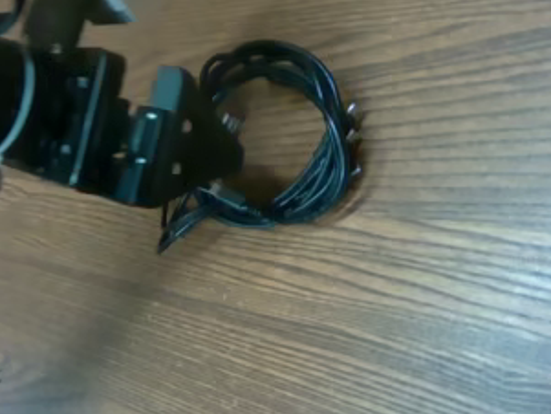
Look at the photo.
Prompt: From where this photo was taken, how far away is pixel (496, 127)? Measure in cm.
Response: about 32.9 cm

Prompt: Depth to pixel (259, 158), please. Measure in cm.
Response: about 41.6 cm

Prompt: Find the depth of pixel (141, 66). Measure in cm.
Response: about 50.1 cm

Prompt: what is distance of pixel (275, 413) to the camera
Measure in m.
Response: about 0.379 m

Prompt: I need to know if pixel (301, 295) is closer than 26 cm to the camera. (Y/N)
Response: N

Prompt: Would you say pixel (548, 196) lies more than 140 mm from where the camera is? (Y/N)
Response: Y

